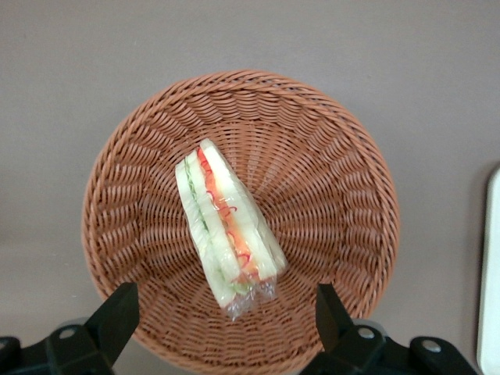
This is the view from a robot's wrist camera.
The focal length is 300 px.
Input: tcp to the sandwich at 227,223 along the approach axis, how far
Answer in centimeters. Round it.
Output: 7 centimeters
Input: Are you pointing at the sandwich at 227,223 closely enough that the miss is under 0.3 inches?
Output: Nope
